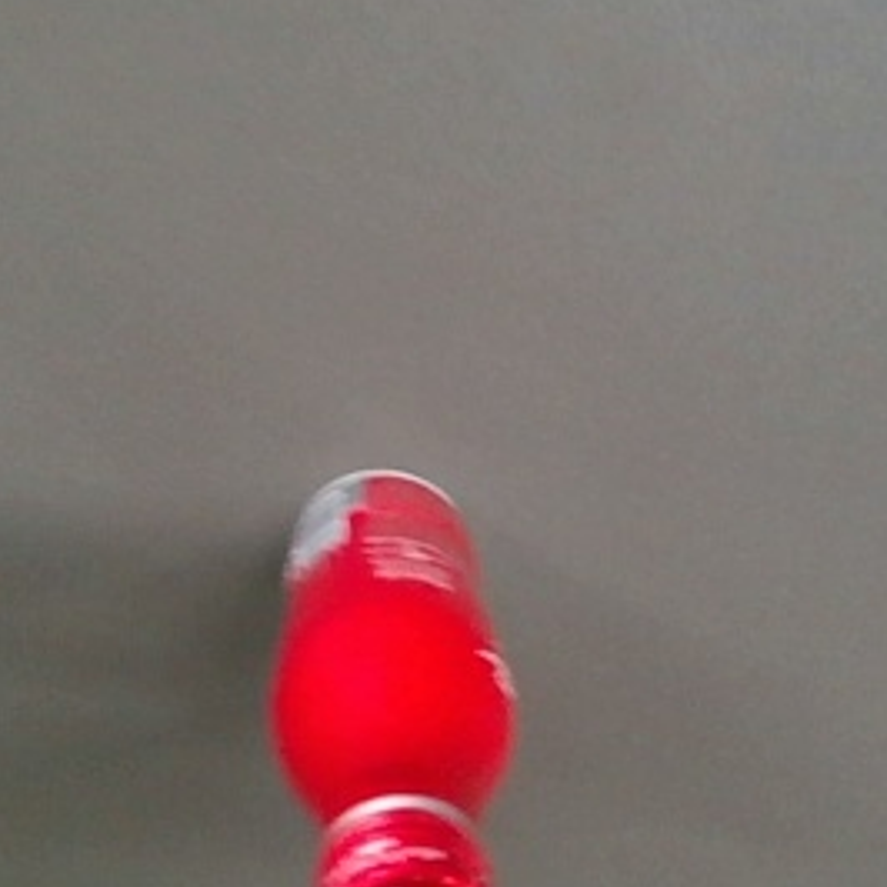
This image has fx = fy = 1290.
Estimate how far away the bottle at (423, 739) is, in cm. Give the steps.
Actual size ≈ 4.7 cm
Opposite edges: (275, 724), (507, 748)
Size in pixels = sqrt((507 - 275)^2 + (748 - 724)^2) = 233 px
Depth = focal length * actual size / size in pixels = 1290 * 4.7 / 233 = 26.0 cm
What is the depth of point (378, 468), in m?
0.37
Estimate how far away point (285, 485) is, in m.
0.37
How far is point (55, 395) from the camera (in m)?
0.36
